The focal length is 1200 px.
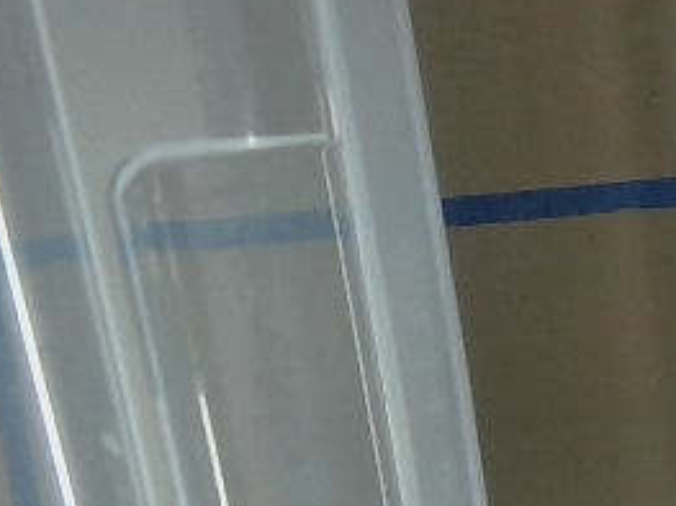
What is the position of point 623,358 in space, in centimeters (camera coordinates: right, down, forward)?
(9.6, 3.5, 39.4)

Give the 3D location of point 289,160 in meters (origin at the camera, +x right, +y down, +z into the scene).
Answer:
(-0.015, -0.030, 0.388)

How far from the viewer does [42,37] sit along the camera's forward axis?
1.263 feet

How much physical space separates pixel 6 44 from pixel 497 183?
0.524ft

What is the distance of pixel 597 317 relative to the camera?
39.2 cm

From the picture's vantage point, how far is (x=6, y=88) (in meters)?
0.389

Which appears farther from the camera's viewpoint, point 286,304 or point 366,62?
point 286,304

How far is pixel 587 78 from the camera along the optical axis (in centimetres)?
37.5

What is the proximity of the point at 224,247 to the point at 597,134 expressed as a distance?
0.414ft

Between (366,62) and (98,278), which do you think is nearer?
(366,62)

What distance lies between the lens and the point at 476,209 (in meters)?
0.387

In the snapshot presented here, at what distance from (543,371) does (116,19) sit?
0.178m

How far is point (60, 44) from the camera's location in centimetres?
38.5

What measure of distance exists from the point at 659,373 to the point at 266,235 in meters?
0.139

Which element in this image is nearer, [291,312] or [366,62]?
[366,62]

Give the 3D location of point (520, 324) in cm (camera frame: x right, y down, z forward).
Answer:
(6.1, 2.4, 39.4)

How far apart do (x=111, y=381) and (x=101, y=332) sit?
0.056 feet

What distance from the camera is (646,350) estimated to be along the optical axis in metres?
0.393

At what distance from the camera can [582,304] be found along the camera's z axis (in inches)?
15.40

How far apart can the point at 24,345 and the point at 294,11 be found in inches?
5.58

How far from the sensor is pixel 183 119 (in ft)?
1.272
